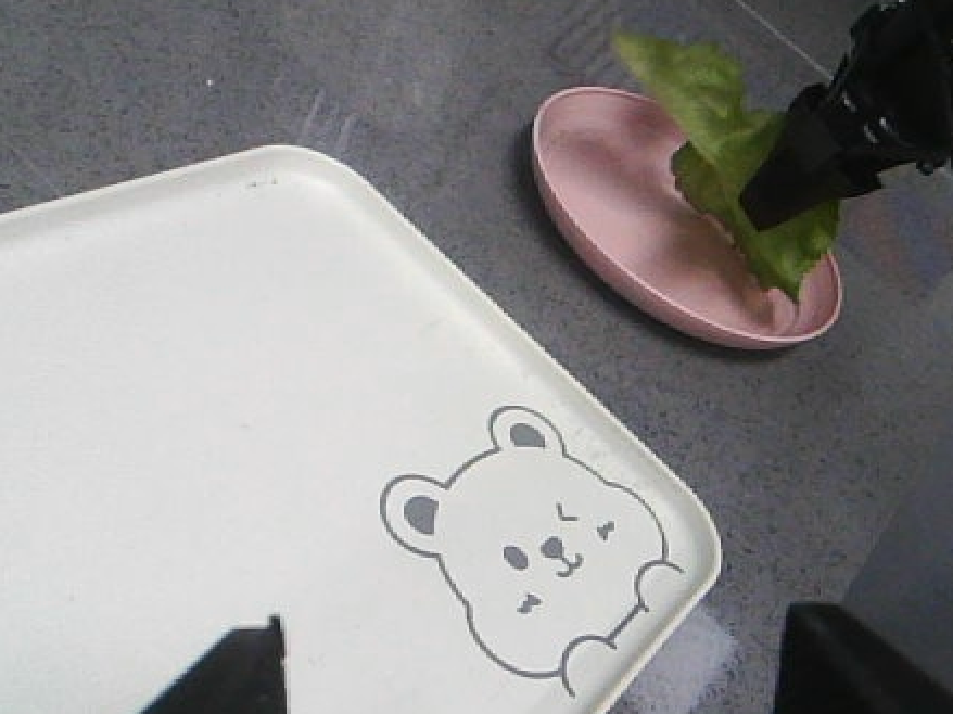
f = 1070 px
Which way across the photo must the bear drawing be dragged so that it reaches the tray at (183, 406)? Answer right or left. left
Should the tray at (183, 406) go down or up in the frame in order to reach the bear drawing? down
